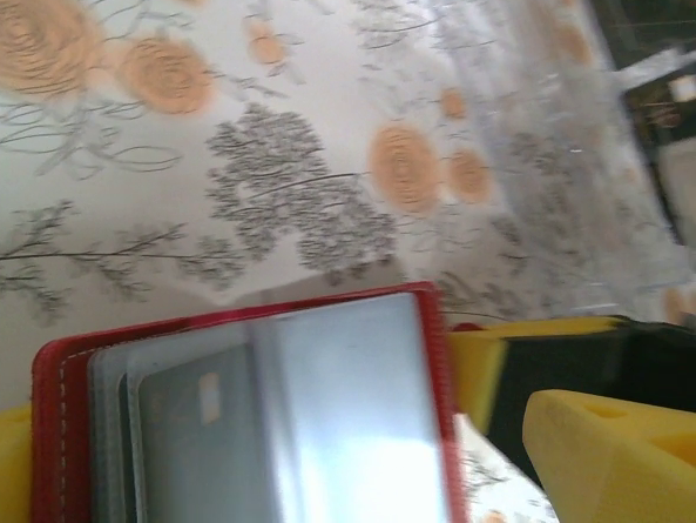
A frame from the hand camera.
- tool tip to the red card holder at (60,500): 0.050 metres
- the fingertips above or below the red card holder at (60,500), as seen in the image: above
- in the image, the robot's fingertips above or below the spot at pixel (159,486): above
